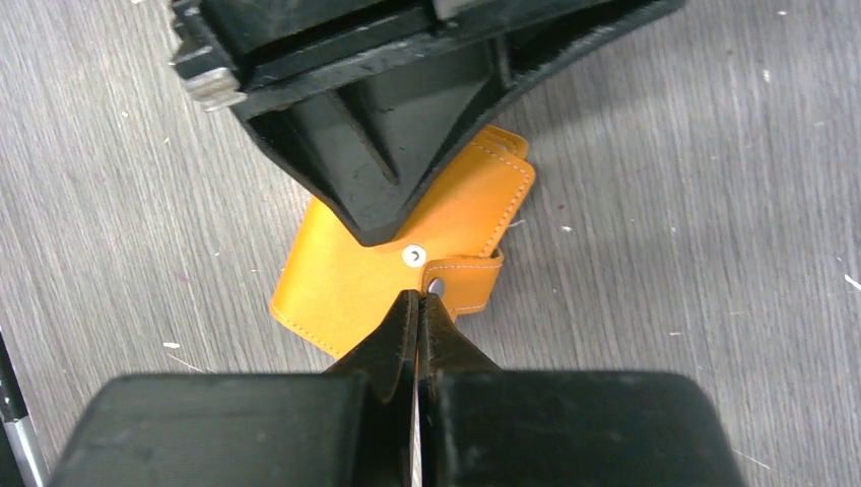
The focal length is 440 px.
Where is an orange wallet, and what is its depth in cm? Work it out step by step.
Position in the image: (348, 274)
Edges: (270, 306), (521, 203)
Size in the image = √((521 − 270)² + (306 − 203)²) = 271 px
Actual size ≈ 11.2 cm
Depth = focal length × actual size ÷ size in the image = 440 × 11.2 ÷ 271 = 18.2 cm
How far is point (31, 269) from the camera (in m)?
0.22
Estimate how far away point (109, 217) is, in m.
0.21
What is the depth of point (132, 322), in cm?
21.6
